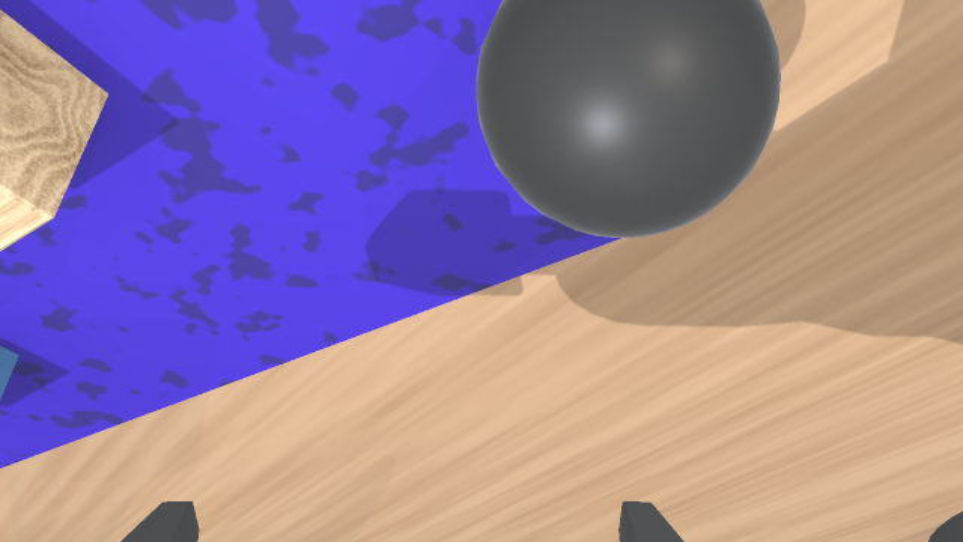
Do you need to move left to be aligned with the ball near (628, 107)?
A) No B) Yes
A
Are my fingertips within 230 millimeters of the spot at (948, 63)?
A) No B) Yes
B
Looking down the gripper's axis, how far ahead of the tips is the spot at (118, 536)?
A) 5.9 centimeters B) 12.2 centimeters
B
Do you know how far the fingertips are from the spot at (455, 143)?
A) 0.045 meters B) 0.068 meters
B
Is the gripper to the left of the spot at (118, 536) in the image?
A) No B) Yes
A
